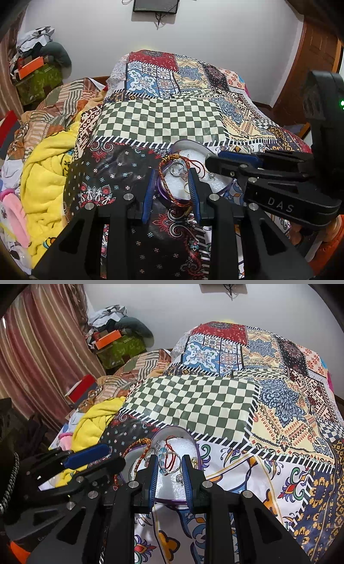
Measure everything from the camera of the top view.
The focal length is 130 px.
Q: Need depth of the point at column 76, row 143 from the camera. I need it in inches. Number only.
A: 9.4
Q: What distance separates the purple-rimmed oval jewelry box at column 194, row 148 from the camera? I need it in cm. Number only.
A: 20.4
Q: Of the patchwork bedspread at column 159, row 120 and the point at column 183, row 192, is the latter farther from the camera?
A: no
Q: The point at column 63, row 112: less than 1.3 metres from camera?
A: yes
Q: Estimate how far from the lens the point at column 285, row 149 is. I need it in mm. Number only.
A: 257
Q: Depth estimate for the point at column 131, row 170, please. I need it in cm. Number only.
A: 18.1
